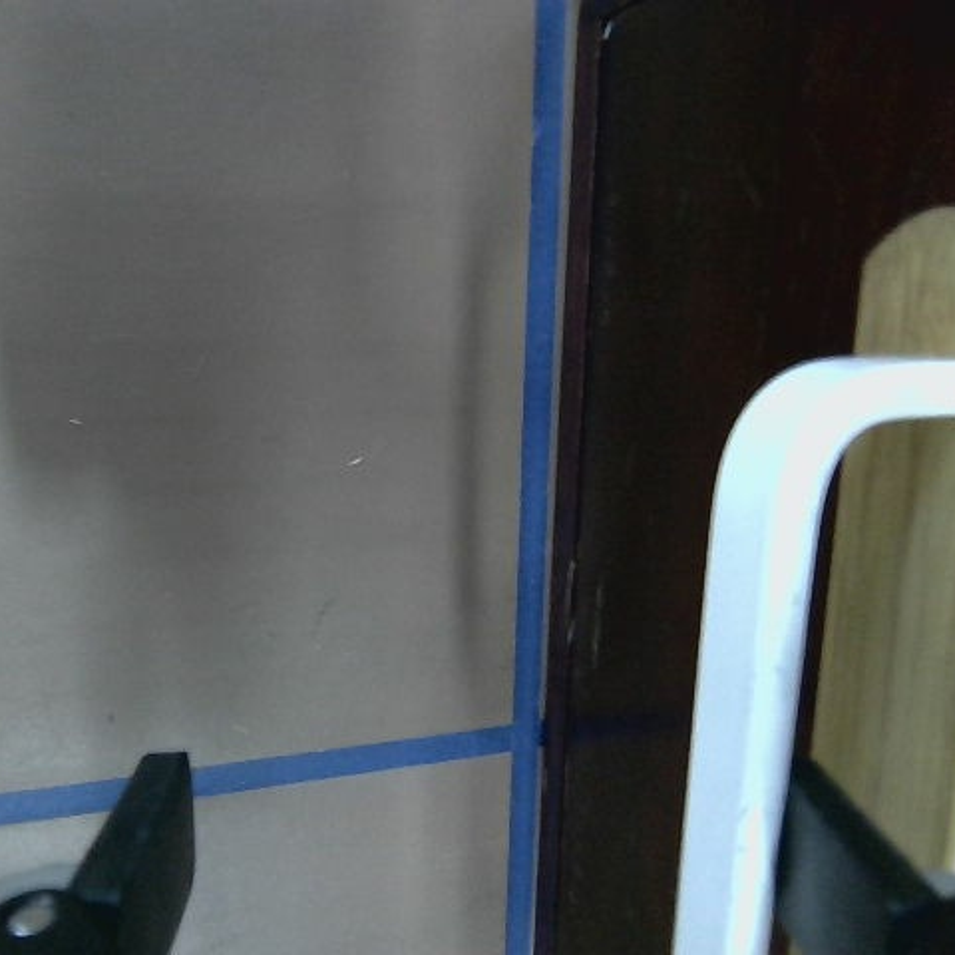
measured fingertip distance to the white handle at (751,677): 4.9 cm.
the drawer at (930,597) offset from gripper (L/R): 7.9 cm right.
